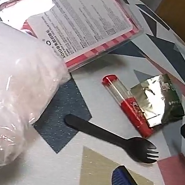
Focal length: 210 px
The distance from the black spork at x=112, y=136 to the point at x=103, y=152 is 2.0cm.
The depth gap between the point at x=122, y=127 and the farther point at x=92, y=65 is 4.9cm.
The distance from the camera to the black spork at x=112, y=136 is 20.2cm.
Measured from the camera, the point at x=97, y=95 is 23.4cm away.
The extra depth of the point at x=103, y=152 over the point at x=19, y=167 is 4.7cm.
